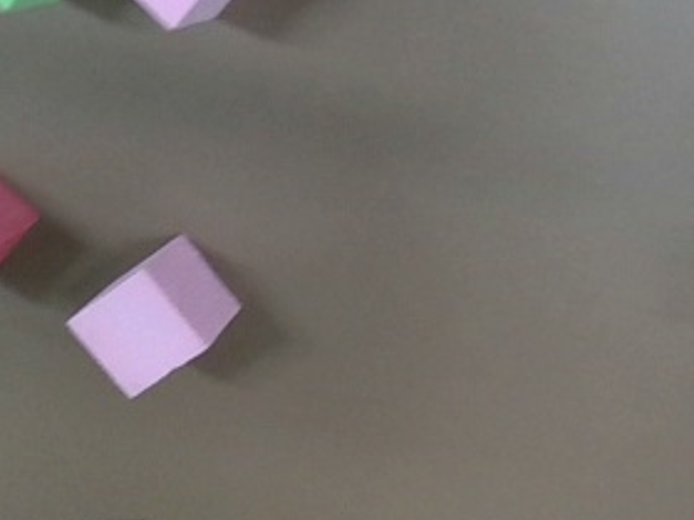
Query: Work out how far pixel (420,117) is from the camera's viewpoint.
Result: 56.0 centimeters
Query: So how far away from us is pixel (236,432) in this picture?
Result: 66.7 centimeters
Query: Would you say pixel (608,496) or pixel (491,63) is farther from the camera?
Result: Pixel (608,496)
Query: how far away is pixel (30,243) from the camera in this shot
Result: 65.1 centimeters
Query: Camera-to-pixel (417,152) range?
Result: 56.8 centimeters
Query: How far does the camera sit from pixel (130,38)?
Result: 58.5 centimeters
